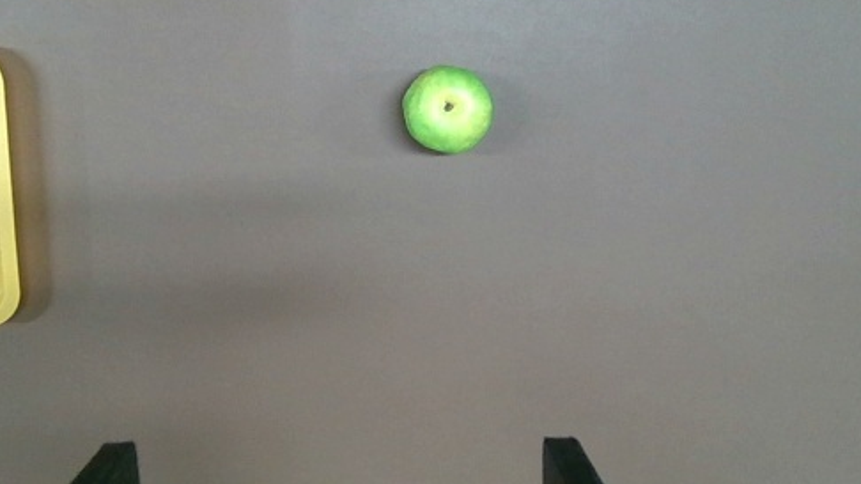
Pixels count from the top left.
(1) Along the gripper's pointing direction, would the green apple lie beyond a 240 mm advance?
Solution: yes
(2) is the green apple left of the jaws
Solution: no
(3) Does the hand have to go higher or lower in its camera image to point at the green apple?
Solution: up
